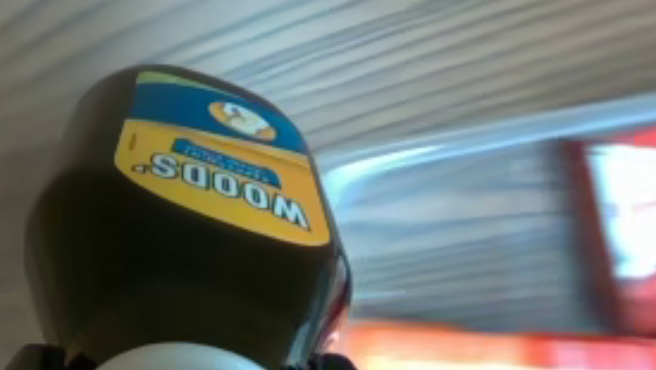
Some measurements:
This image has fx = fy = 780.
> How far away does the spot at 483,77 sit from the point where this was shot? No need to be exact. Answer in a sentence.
The camera's distance to the spot at 483,77 comes out to 33 centimetres.
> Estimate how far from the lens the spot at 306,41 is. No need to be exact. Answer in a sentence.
In camera coordinates, the spot at 306,41 has a depth of 32 centimetres.
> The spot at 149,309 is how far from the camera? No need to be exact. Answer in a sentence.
The range from the camera to the spot at 149,309 is 9 centimetres.
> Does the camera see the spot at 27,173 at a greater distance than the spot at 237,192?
Yes
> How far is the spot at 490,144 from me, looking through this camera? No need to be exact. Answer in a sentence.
The spot at 490,144 has a depth from the camera of 34 centimetres.
